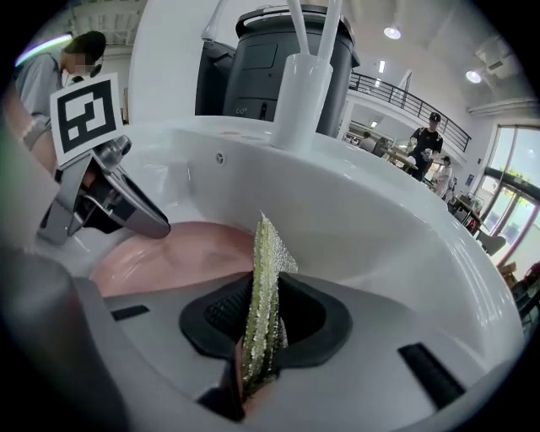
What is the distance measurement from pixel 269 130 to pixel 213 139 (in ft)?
0.322

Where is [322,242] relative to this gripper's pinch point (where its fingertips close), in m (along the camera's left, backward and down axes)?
(-0.066, -0.027, -0.016)

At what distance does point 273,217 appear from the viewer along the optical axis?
159mm

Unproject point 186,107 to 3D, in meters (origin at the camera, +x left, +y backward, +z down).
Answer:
(0.312, -0.337, -0.378)

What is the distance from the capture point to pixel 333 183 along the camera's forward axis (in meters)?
0.114

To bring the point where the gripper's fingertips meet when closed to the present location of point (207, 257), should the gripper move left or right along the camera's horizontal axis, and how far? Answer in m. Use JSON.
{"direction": "left", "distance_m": 0.086}

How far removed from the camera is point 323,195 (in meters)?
0.121

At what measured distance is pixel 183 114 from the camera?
0.342 metres

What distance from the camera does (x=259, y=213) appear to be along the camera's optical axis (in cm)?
17.1

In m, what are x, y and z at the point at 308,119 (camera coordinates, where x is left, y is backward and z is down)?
(-0.041, -0.116, -0.098)

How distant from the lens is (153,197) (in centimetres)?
18.3

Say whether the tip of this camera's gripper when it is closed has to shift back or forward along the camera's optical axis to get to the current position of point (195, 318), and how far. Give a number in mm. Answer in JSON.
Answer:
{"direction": "back", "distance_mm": 66}

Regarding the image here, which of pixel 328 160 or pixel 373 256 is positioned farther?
pixel 328 160

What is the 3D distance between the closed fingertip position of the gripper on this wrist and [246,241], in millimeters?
85

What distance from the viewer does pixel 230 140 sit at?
0.164 m

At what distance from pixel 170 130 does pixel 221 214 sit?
281mm

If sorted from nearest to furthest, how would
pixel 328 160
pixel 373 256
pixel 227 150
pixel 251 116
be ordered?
pixel 373 256
pixel 328 160
pixel 227 150
pixel 251 116

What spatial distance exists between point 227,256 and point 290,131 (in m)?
0.186

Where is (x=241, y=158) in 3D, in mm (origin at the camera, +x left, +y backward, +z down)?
(39, -162, -70)

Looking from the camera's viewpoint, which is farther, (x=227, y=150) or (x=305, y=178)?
(x=227, y=150)

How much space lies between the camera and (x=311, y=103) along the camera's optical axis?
105 mm

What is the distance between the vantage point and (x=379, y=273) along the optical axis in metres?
0.106

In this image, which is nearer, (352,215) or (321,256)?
(352,215)

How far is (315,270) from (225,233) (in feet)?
0.464

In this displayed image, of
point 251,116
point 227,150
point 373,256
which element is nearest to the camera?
point 373,256

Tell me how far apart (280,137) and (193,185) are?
0.200 m

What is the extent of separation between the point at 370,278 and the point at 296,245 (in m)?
0.099
